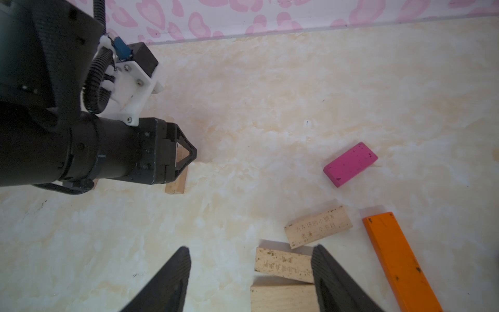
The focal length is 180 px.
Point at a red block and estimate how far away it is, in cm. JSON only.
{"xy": [350, 164], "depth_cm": 22.8}
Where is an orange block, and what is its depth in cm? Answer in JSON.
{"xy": [411, 288], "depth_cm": 16.8}
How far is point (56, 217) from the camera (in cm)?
31.9
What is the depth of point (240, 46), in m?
0.399
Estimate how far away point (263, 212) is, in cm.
24.3
